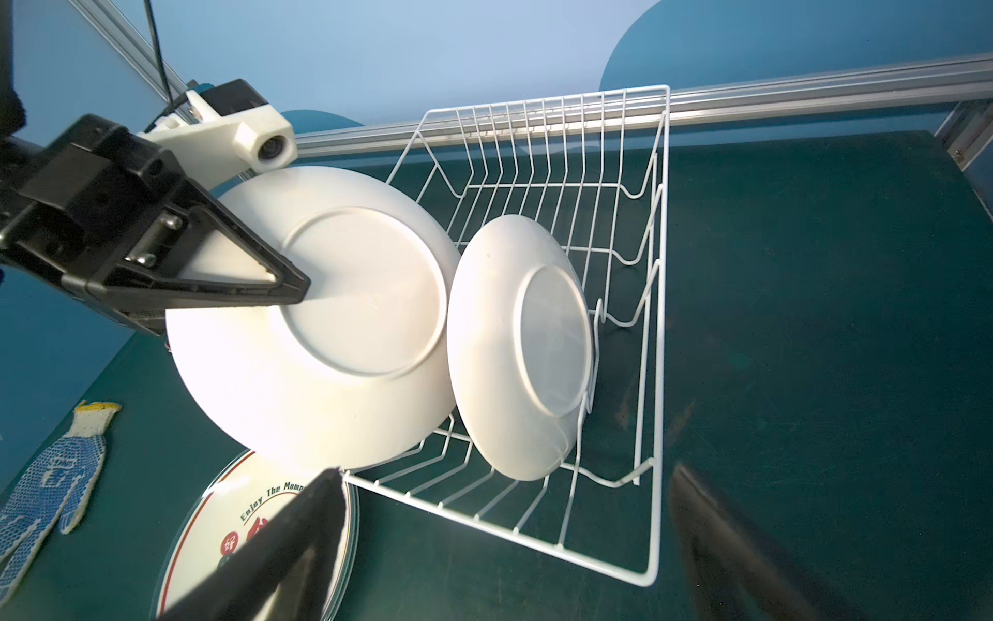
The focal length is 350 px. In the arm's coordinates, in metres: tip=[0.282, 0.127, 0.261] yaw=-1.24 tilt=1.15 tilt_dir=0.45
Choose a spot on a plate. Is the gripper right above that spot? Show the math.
Plate: at (518, 322)
Spot straight below the gripper: (570, 543)
Gap right in the image ≈ -0.007 m
Gap up in the image ≈ 0.108 m
Image right, in the arm's axes = (cos(yaw), sin(yaw)) = (cos(-1.24), sin(-1.24)) = (0.325, -0.946)
Image up, in the arm's axes = (-sin(yaw), cos(yaw)) = (0.946, 0.325)
Move = gap right × image right + gap up × image up = -0.007 × (0.325, -0.946) + 0.108 × (0.946, 0.325) = (0.100, 0.042) m
Target = tip + move = (0.282, 0.127) + (0.100, 0.042) = (0.382, 0.169) m
Distance to move = √(0.100² + 0.042²) = 0.108 m
Lined up (within 0.02 m)? 0.108 ≥ 0.02, so no
